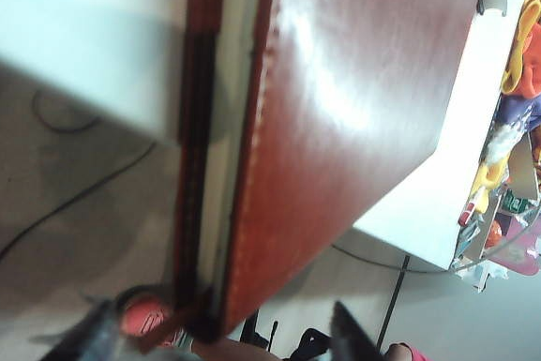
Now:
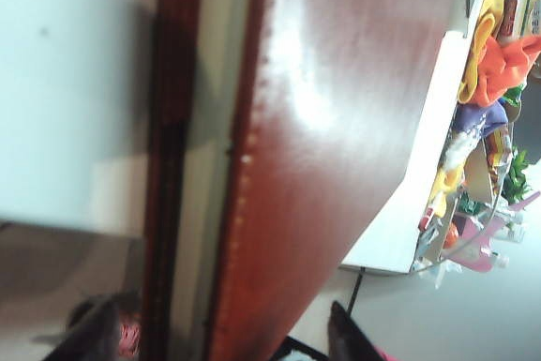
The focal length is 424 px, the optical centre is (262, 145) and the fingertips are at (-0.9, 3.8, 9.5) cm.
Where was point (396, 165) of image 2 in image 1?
[419, 138]
